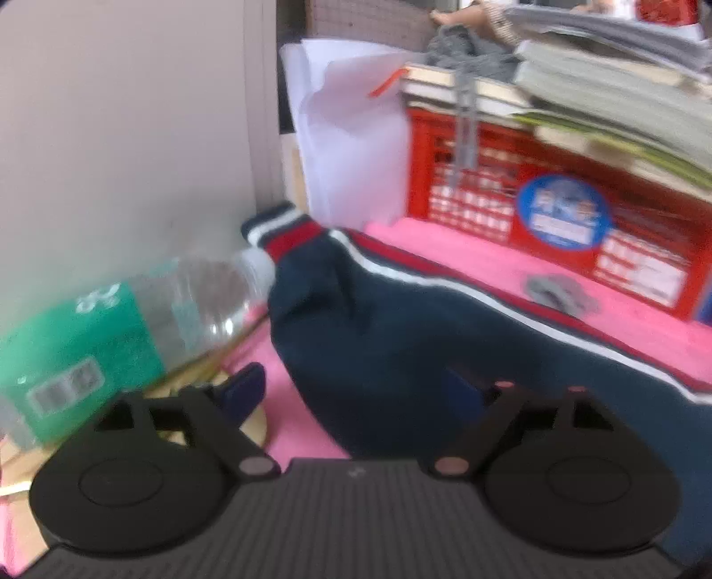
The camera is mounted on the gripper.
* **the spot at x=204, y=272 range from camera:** 19 cm
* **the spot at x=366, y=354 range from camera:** 20 cm
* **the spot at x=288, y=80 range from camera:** 24 cm
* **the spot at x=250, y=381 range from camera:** 12 cm
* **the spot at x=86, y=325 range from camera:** 13 cm
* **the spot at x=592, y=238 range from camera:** 27 cm
